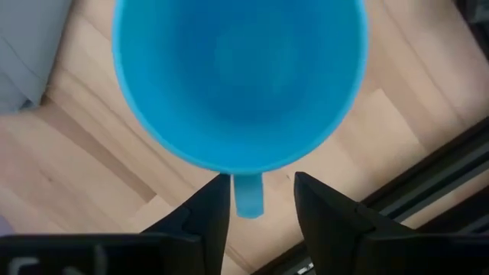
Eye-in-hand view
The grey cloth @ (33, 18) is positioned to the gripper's left.
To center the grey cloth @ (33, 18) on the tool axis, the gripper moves 5.7 inches to the left and 2.9 inches up.
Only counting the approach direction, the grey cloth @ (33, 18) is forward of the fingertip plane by 3.1 inches.
